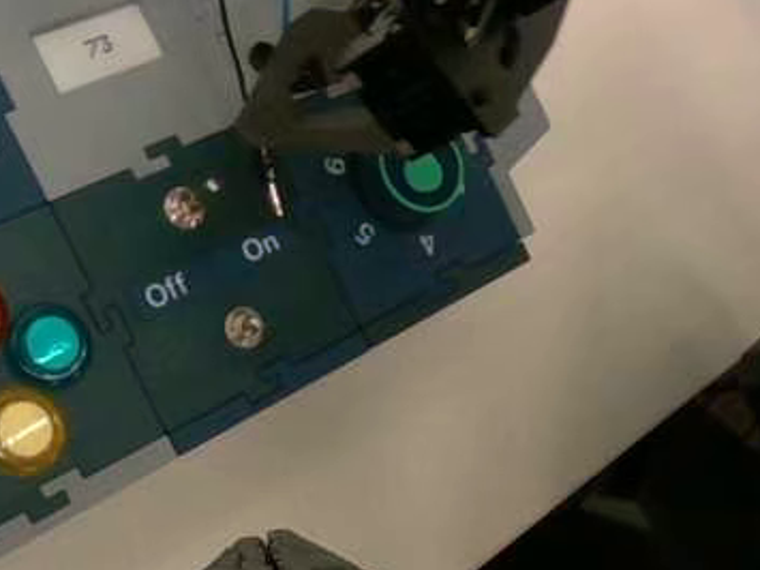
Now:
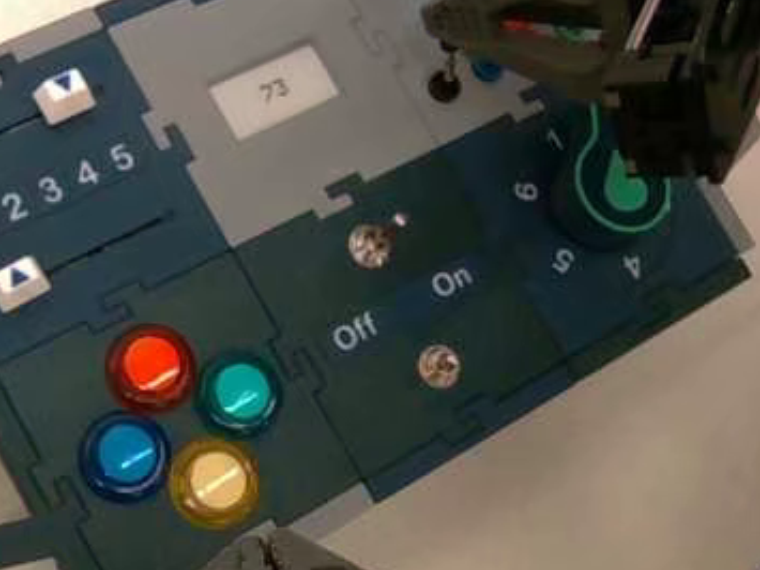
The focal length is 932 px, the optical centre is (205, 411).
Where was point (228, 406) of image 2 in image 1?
[38, 357]
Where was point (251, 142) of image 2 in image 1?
[73, 96]
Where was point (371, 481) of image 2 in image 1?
[174, 434]
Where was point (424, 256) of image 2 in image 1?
[236, 221]
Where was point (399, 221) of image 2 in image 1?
[212, 187]
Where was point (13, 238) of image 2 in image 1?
out of view
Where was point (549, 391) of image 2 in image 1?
[344, 355]
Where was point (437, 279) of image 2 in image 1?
[247, 244]
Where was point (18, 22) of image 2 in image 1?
out of view
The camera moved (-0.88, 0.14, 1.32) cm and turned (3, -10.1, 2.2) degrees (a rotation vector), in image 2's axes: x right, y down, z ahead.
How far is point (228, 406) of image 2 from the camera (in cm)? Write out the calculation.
Match in image 1: (38, 357)
Lens distortion: small
With the camera's turn undone = (38, 357) rotated by (-3, 10.1, -2.2) degrees = (203, 410)
Shift in x = 203 - 228 = -25 px
Pixels from centre = 203 - 205 = -2 px
Depth = (focal length · move right - pixels from centre · move ahead) / shift = (932 · (-0.88) - (-2) · 1.32) / (-25) = (-820.16 - (-2.64)) / (-25) = -817.52 / (-25) = 32.7 cm
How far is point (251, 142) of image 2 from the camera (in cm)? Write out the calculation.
Match in image 1: (73, 96)
Lens distortion: small
With the camera's turn undone = (73, 96) rotated by (-3, 10.1, -2.2) degrees = (228, 154)
Shift in x = 228 - 251 = -23 px
Pixels from centre = 228 - 205 = 23 px
Depth = (focal length · move right - pixels from centre · move ahead) / shift = (932 · (-0.88) - 23 · 1.32) / (-23) = (-820.16 - 30.36) / (-23) = -850.52 / (-23) = 37.0 cm
